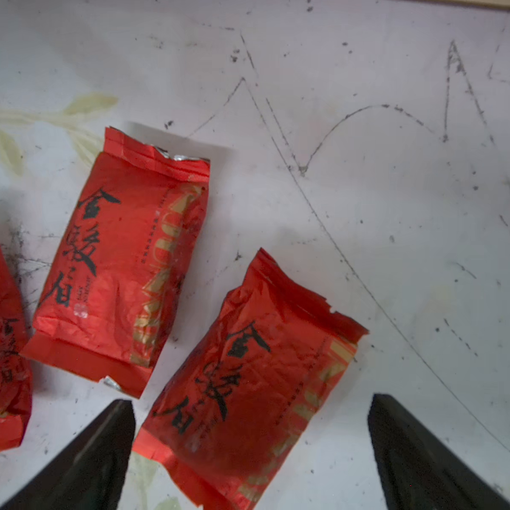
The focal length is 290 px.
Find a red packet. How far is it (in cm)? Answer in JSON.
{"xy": [109, 296], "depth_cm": 11.3}
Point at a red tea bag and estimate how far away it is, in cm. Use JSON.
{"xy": [237, 404], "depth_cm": 10.7}
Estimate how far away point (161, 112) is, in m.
0.147
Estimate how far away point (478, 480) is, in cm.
6.1
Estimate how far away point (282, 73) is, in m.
0.147
